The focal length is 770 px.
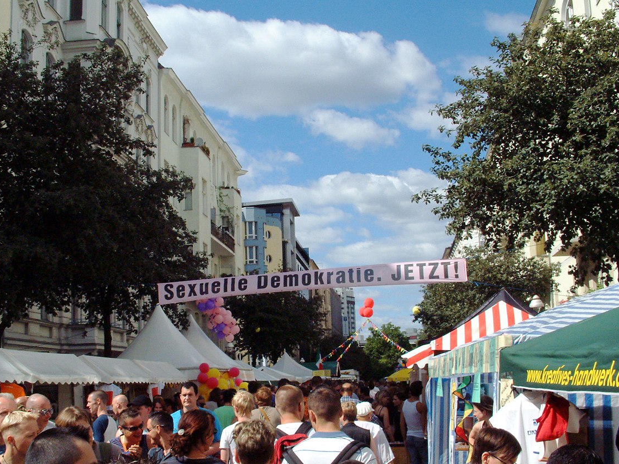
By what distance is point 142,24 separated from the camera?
115 ft

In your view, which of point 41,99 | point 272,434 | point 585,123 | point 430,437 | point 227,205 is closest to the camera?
point 272,434

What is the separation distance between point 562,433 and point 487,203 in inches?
407

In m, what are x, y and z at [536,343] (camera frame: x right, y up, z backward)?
(1.60, -0.78, -5.44)

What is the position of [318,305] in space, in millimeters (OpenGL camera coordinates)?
(531, -4580, -48032)

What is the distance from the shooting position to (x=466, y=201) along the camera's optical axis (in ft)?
52.7

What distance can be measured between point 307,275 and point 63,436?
1251cm

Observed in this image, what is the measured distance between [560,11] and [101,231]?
2236 cm

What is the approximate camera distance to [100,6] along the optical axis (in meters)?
29.4

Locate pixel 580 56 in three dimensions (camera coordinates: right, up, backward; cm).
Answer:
(539, 350, -1539)

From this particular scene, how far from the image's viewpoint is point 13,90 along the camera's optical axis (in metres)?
16.9

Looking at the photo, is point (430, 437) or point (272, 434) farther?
point (430, 437)

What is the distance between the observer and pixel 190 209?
4164cm

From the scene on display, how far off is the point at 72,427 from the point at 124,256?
48.5 feet

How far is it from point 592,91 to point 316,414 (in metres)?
11.5

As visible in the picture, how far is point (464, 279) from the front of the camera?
563 inches

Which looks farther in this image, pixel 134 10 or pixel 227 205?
pixel 227 205

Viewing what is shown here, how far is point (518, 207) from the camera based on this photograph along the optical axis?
15509 mm

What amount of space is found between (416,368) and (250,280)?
8.79m

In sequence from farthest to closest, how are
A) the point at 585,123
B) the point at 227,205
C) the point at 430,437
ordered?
the point at 227,205
the point at 585,123
the point at 430,437

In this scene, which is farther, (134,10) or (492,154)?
(134,10)

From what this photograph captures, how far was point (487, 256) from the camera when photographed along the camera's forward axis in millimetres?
36925

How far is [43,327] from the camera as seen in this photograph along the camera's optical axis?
25.6m
